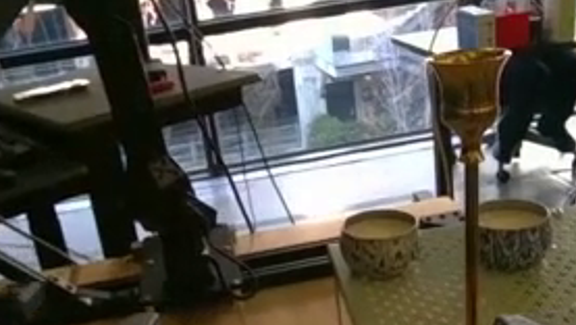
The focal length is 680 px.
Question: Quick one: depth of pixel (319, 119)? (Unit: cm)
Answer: 390.1 cm.

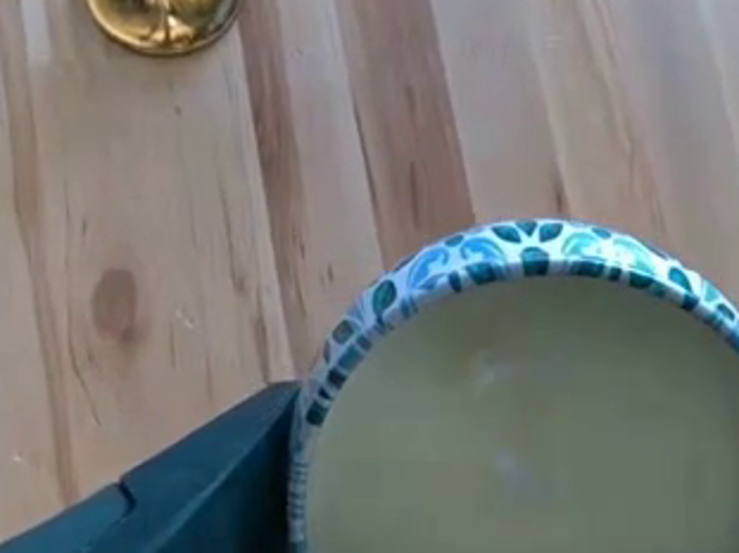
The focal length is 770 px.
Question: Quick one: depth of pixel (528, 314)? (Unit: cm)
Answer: 8.2 cm.

